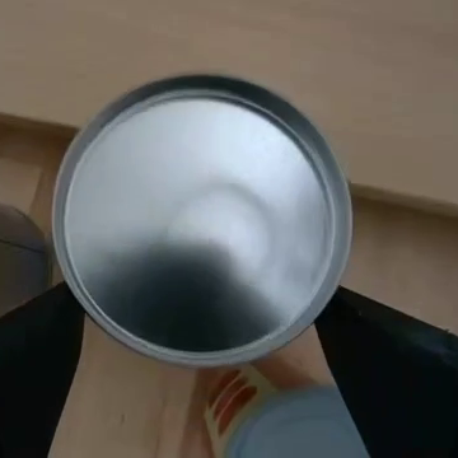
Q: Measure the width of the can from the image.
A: 6.4 cm
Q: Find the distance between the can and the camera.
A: 8.8 cm
